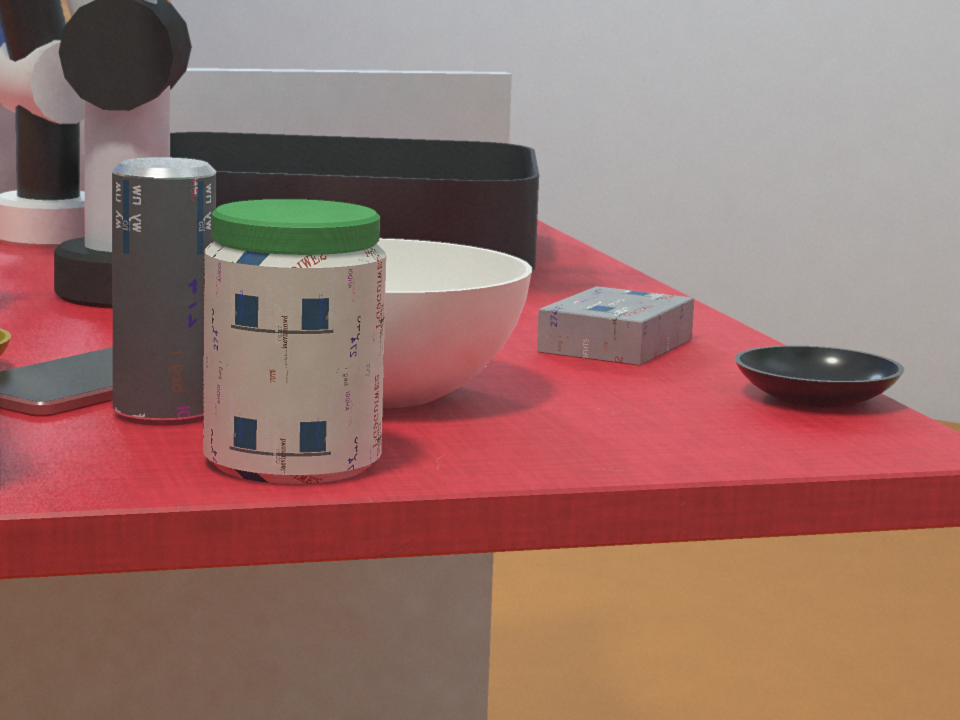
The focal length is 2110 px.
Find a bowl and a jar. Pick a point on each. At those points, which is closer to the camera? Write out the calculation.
Bowl: pixel (818, 369), depth ≈ 123.9 cm
Jar: pixel (293, 340), depth ≈ 97.3 cm
Comparison: 97.3 < 123.9
Closer to the camera: jar
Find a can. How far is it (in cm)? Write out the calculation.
Position in the image: (159, 287)
Edges: (164, 158), (164, 425)
Size in the image = 425 - 158 = 267 px
Actual size ≈ 13.7 cm
Distance from the camera = focal length × actual size / size in the image = 2110 × 13.7 / 267 = 108.3 cm
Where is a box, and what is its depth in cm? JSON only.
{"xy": [615, 325], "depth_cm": 127.5}
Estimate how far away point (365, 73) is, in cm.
190.4
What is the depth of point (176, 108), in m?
1.864
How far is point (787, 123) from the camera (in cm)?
393.8
